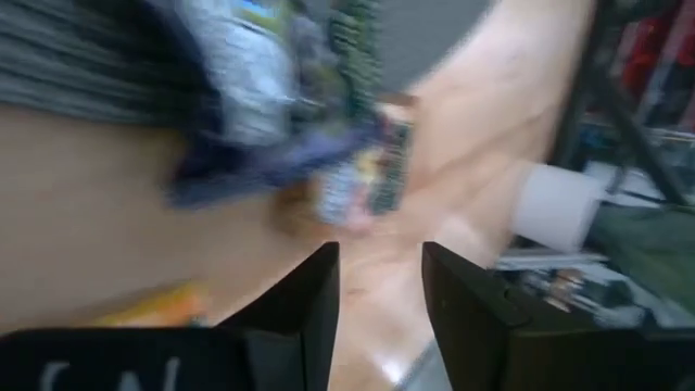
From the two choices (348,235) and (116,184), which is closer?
(116,184)

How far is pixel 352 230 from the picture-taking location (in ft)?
0.512

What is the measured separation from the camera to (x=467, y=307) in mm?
74

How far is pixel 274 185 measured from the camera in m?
0.083

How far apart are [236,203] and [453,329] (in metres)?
0.067

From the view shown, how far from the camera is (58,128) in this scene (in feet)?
0.211

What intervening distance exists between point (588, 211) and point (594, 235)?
4.9cm

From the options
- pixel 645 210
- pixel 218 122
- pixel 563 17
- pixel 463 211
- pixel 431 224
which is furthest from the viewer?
pixel 645 210

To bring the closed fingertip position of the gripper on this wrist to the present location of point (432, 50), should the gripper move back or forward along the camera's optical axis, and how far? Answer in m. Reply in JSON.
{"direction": "forward", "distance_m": 0.044}

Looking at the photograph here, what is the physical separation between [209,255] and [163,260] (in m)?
0.013

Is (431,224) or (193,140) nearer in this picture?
(193,140)

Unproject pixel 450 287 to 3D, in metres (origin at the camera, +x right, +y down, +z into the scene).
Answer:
(0.023, 0.021, 0.082)

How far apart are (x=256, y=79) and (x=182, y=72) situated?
20mm

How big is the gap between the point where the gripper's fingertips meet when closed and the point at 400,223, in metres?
0.084

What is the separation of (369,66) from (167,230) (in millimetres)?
74

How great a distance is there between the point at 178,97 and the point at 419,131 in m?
0.120

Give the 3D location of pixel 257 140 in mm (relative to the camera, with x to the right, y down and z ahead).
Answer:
(-19, -12, 71)

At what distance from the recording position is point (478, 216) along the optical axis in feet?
1.020

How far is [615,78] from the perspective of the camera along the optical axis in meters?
0.413

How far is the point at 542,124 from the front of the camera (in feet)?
1.263

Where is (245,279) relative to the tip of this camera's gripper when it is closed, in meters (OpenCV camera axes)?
(-0.045, 0.008, 0.007)

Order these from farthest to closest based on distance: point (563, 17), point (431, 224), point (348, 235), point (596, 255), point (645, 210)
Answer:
point (596, 255) > point (645, 210) > point (563, 17) > point (431, 224) > point (348, 235)

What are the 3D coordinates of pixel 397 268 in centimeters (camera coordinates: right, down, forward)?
(2.9, 4.2, 21.1)

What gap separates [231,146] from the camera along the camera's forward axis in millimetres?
68

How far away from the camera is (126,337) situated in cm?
3.5

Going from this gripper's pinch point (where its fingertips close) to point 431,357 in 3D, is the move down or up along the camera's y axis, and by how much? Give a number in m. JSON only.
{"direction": "down", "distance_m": 0.140}
